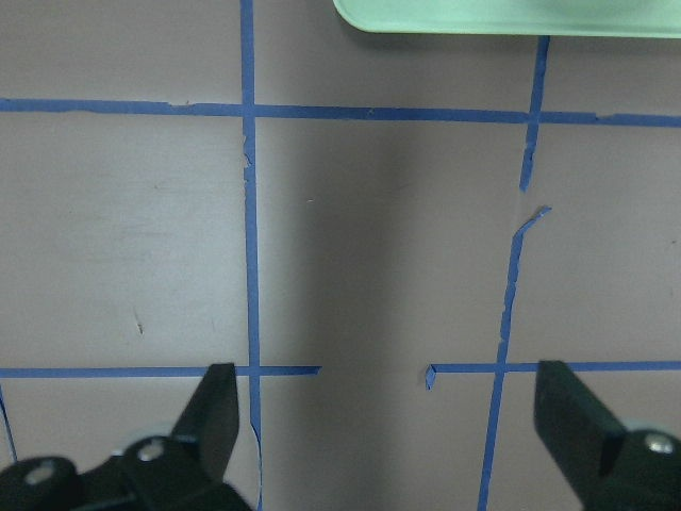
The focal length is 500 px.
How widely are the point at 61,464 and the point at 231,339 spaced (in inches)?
14.58

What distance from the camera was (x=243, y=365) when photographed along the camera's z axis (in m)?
0.47

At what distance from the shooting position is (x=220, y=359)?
465mm

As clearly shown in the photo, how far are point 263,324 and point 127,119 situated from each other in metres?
0.21

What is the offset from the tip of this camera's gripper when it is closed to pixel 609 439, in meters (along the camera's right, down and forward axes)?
(0.044, 0.001, -0.053)

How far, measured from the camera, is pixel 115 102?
393mm

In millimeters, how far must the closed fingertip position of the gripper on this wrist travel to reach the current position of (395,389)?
343

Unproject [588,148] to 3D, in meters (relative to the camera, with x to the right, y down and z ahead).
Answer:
(0.208, -0.091, 0.431)

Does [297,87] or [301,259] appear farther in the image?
[301,259]

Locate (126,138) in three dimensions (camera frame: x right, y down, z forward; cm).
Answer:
(-18.0, -9.3, 40.2)

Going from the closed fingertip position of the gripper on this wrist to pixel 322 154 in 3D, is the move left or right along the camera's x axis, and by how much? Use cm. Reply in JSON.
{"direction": "left", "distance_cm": 3.3}

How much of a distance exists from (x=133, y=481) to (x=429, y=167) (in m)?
0.37

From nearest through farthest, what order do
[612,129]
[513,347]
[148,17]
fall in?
[148,17] → [612,129] → [513,347]

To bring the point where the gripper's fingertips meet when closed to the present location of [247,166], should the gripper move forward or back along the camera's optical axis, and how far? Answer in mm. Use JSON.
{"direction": "forward", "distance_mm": 256}

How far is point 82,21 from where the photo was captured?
37.6 centimetres

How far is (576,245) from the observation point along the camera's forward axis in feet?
1.50

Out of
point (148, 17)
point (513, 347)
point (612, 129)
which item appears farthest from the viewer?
point (513, 347)

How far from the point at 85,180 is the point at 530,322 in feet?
1.36

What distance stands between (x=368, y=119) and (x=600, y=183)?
0.703 ft

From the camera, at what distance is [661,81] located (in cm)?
41.8

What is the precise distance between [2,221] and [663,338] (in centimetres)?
61.5

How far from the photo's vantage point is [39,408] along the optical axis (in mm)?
467

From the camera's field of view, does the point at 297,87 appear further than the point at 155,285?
No

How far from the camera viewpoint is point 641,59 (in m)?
0.41

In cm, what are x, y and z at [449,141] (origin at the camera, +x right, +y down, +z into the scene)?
(8.5, -9.5, 42.1)

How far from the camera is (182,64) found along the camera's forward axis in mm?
389

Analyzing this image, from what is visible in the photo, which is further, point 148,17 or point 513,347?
point 513,347
